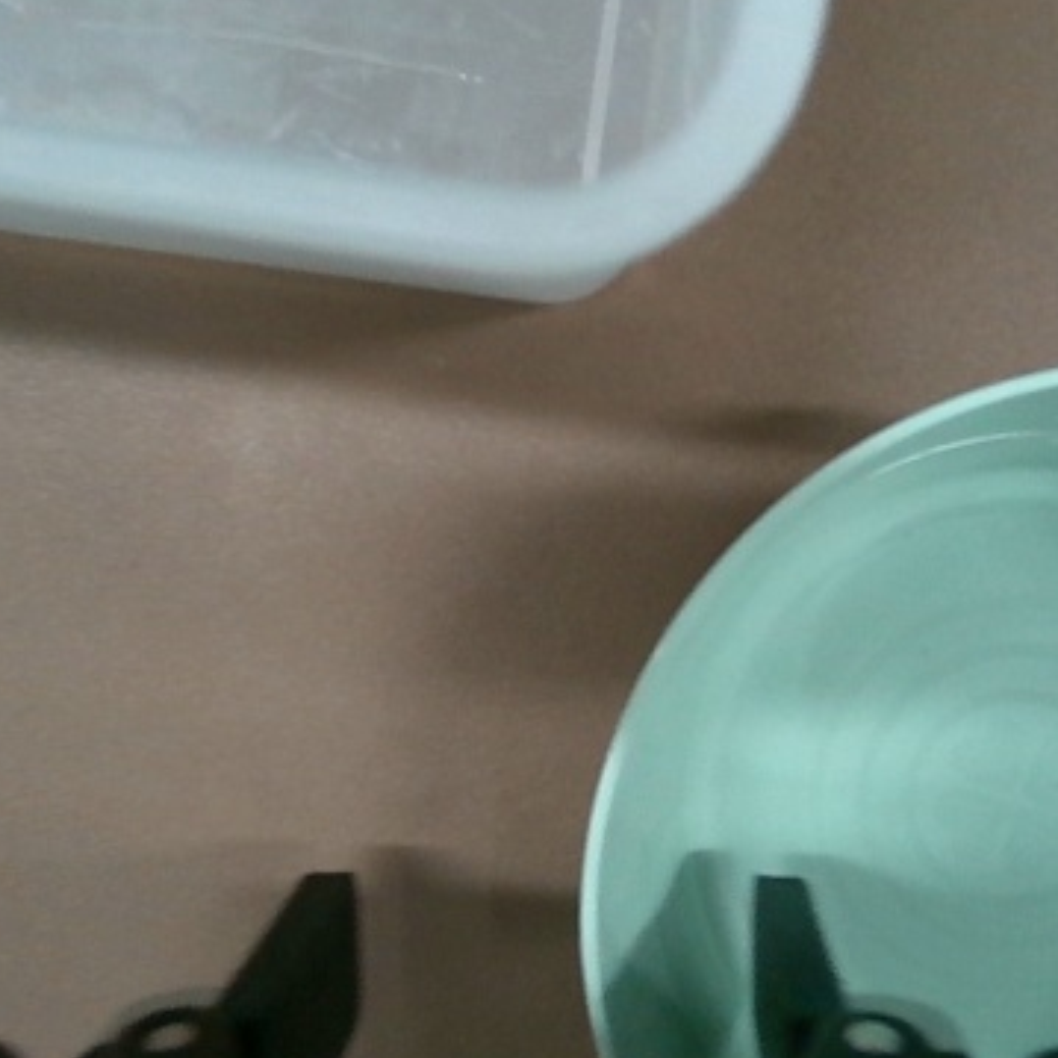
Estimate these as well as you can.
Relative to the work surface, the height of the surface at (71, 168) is 6.6 centimeters.
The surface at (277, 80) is 0.0 centimeters above the work surface.
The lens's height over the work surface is 16.1 centimeters.
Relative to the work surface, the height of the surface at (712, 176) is 9.2 centimeters.
